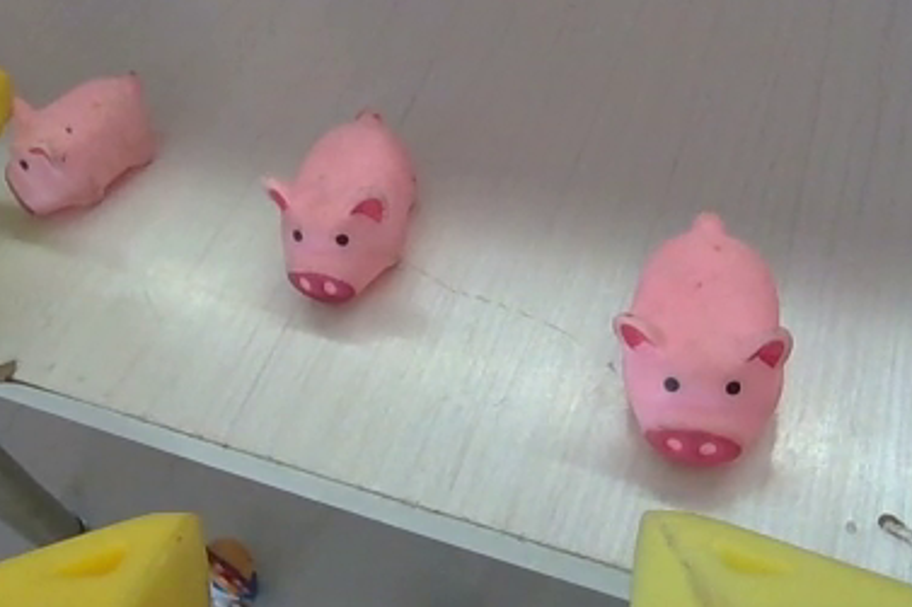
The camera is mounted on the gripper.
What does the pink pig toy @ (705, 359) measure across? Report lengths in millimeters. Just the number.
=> 30
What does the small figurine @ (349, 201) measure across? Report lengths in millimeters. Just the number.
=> 40
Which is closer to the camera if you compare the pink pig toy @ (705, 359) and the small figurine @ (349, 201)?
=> pink pig toy
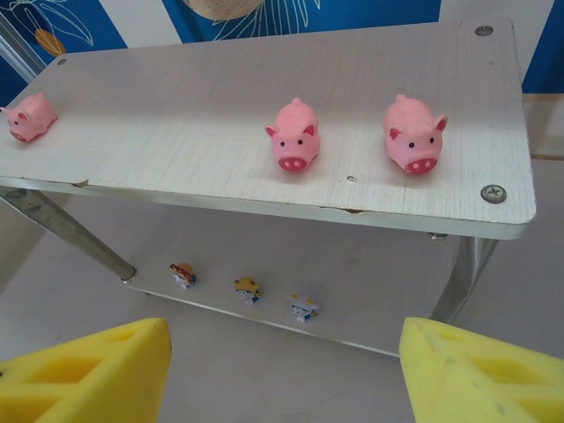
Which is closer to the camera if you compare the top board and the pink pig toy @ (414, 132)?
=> pink pig toy
